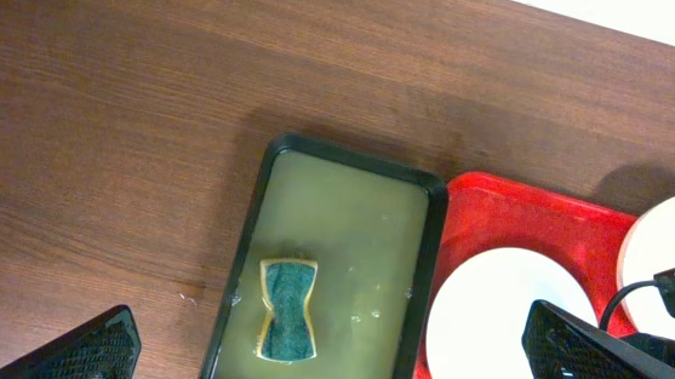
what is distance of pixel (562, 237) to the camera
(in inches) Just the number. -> 17.5
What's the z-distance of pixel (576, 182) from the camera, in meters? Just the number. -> 0.461
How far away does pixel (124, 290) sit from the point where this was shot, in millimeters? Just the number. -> 379
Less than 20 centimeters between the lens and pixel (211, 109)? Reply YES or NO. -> NO
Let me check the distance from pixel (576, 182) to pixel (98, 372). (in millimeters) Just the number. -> 505
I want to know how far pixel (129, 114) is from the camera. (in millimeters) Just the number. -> 408
